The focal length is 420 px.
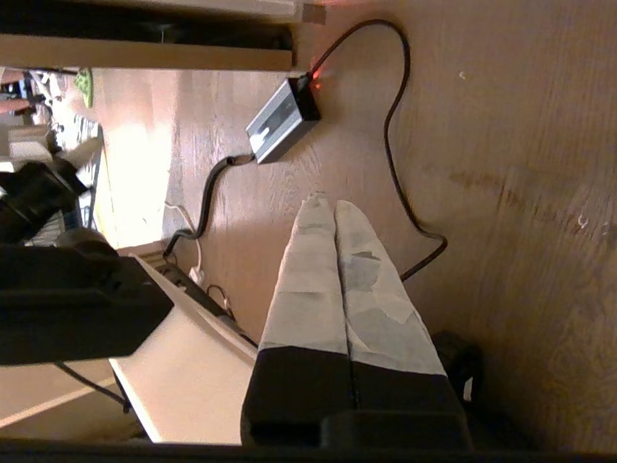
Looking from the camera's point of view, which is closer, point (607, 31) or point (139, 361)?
point (139, 361)

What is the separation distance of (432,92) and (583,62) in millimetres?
209

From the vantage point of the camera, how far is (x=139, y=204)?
6.518ft

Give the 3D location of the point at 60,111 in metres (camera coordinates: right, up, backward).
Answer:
(-1.949, 0.938, -3.155)

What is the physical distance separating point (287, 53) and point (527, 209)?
0.571 meters

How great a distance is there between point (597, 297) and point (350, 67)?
0.545m

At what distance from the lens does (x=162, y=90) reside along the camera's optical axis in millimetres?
1526

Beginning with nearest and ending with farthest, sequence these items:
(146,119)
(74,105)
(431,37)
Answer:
(431,37)
(146,119)
(74,105)

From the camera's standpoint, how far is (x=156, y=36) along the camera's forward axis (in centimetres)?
79.6

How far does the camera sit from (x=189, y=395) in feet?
0.859

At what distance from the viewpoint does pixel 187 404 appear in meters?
0.260

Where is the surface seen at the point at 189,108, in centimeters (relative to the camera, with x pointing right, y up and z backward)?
(-40.1, 40.8, -137.2)

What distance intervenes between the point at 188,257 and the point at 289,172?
755 millimetres

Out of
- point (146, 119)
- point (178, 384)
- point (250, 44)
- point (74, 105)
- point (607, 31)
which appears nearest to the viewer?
point (178, 384)

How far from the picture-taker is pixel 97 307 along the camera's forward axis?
246mm

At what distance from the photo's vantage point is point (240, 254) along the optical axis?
4.177 feet

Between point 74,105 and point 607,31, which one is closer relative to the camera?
point 607,31

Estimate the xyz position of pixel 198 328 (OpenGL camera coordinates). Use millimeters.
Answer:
(-74, -64, -272)

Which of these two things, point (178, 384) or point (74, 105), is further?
point (74, 105)

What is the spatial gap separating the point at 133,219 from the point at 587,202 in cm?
202.4

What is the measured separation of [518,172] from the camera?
585 millimetres

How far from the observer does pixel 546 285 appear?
23.13 inches

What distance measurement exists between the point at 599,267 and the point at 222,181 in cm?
100.1
